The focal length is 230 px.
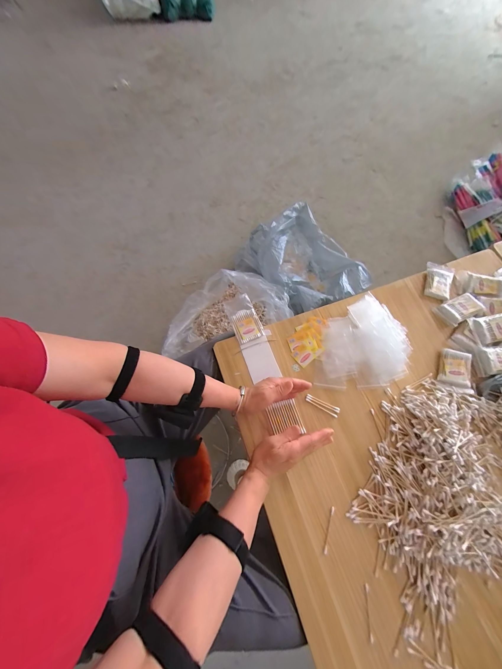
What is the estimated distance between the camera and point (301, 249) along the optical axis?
126.9 cm

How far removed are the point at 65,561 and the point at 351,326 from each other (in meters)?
0.531

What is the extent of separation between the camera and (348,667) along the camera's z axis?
343 mm

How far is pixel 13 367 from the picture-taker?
0.674ft

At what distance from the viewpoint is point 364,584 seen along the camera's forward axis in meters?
0.376

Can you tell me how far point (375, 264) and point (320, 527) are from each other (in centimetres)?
136.4

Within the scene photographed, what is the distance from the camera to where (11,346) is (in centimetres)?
21.1

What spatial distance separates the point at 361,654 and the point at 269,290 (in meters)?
0.831

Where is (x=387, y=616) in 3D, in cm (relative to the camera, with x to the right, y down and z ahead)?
(21.2, 43.8, 36.1)

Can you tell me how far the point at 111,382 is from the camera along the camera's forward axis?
306 millimetres

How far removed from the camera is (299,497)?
0.433 meters

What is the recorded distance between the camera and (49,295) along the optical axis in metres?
1.448

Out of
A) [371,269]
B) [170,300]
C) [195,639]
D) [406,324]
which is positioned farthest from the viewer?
[371,269]

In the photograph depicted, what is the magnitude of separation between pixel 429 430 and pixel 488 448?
0.137 meters

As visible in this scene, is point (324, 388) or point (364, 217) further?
point (364, 217)

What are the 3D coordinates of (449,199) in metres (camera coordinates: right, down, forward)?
(1.146, -0.784, 1.343)

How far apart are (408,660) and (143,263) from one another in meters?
1.732

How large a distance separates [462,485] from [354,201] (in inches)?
60.96

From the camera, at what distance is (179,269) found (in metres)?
1.251

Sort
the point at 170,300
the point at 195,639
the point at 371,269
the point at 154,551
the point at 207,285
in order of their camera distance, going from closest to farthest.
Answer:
the point at 195,639, the point at 154,551, the point at 207,285, the point at 170,300, the point at 371,269

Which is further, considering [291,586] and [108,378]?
[291,586]

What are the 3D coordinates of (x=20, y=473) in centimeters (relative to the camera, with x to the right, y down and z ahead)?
(-17.2, 10.4, 17.3)

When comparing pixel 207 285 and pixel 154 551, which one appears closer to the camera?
pixel 154 551
